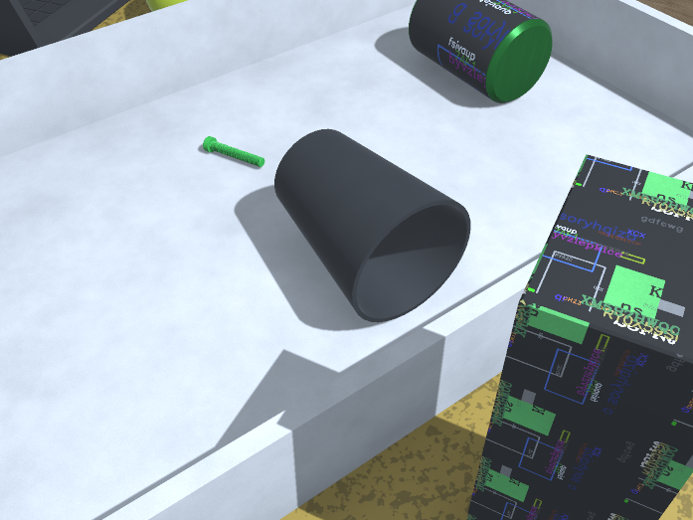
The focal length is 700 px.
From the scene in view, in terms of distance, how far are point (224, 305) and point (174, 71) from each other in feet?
0.860

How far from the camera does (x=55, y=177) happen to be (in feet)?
1.810

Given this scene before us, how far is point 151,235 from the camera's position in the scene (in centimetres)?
50.4

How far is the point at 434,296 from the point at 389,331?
0.137ft

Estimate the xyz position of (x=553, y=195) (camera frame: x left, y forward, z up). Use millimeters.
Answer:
(-155, 523, 48)

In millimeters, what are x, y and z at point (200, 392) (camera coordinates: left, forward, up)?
(86, 412, -78)

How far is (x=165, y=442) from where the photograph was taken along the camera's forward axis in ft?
1.278

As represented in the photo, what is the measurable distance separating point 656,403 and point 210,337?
298 mm

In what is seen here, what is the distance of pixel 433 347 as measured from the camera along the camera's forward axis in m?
0.346

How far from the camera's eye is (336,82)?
635 millimetres

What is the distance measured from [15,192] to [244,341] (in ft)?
0.788

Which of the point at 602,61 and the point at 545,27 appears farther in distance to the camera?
the point at 602,61

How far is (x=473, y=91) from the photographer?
2.032 feet

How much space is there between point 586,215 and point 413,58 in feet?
1.562

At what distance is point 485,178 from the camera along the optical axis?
538mm

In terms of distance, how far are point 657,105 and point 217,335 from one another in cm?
41.7

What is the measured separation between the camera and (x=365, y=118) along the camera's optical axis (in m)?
0.595

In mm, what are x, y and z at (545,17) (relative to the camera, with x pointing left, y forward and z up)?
(-186, 653, 226)

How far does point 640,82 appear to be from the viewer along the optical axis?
1.954 ft
